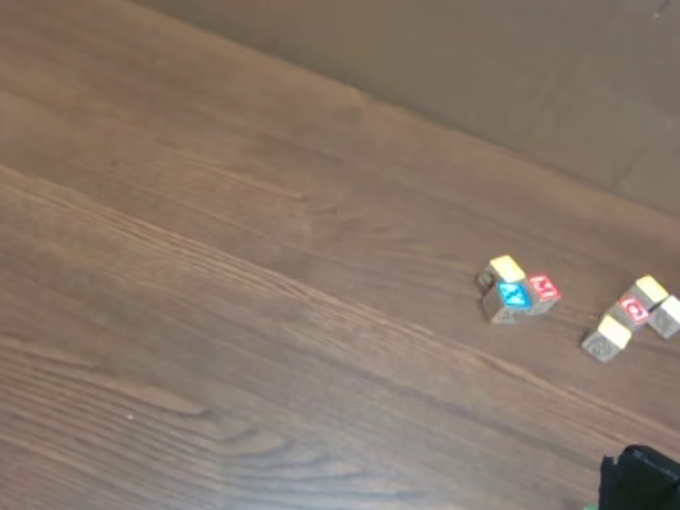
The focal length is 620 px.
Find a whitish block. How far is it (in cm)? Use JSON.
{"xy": [506, 300], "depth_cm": 61.1}
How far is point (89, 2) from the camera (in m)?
0.82
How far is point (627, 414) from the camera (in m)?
0.60
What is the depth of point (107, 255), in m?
0.56
